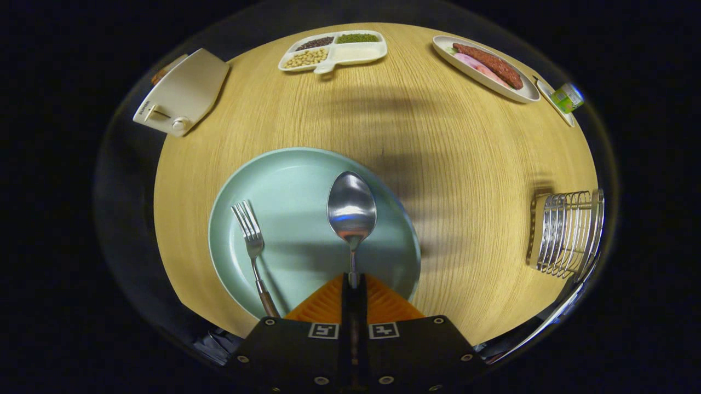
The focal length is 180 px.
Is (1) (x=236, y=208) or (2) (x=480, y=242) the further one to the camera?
(1) (x=236, y=208)

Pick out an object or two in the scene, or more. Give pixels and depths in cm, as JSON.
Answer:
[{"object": "round wooden table", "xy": [438, 180], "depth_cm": 16.5}]

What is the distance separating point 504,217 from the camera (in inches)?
5.88

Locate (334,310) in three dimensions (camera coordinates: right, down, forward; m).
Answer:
(-0.012, 0.072, 0.088)

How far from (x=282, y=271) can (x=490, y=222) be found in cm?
23.9

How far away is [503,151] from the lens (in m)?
0.149

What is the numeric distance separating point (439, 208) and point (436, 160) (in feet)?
0.184

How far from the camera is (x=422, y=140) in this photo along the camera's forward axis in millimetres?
167

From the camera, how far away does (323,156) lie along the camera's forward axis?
0.153 meters

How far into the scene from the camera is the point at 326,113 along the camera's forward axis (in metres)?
0.186

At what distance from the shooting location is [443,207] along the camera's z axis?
0.164 m

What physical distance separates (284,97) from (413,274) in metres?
0.293

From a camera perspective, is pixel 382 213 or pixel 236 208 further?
pixel 236 208

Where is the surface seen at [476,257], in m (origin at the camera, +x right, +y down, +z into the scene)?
(0.132, 0.067, 0.155)

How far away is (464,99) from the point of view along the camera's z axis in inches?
6.14

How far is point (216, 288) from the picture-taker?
208 mm

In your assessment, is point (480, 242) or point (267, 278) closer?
point (480, 242)

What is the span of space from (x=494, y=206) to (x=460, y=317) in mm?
164
